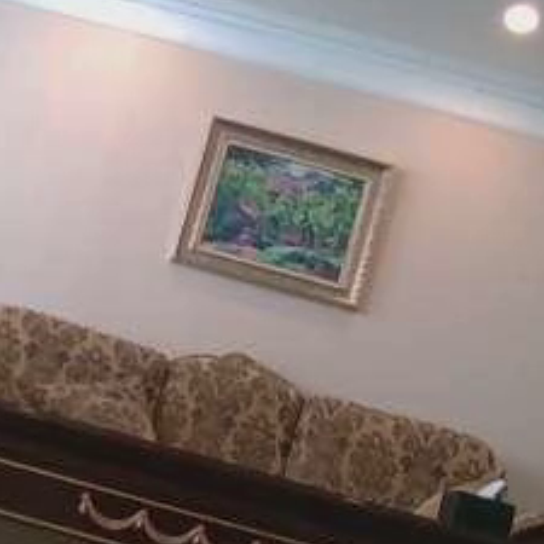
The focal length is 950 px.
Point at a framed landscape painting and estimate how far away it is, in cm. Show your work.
Pixel: (284, 213)
Opposite edges: (195, 188), (372, 238)
Size in the image = sqrt((372 - 195)**2 + (238 - 188)**2) = 184 px
True size ~ 76.4 cm
Depth = focal length * true size / size in the image = 950 * 76.4 / 184 = 394.5 cm
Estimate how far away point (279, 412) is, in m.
3.572
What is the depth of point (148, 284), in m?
3.918
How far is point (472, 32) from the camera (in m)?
3.759
